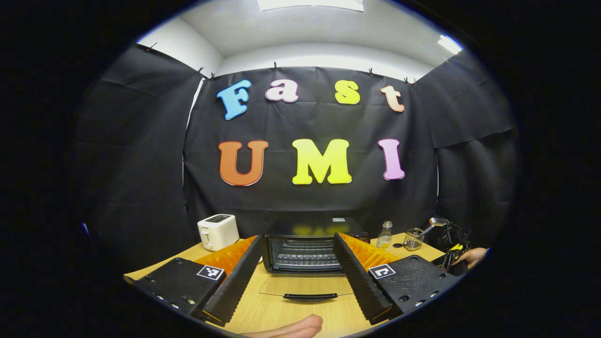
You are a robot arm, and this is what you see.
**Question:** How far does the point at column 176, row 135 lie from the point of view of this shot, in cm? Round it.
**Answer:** 68

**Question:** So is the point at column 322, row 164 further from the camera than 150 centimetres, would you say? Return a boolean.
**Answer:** False

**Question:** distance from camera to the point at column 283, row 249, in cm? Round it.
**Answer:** 56

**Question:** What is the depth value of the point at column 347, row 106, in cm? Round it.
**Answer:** 88

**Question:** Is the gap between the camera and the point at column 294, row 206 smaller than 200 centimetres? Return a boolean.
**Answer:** True

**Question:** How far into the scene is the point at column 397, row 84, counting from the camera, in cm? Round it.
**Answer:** 84

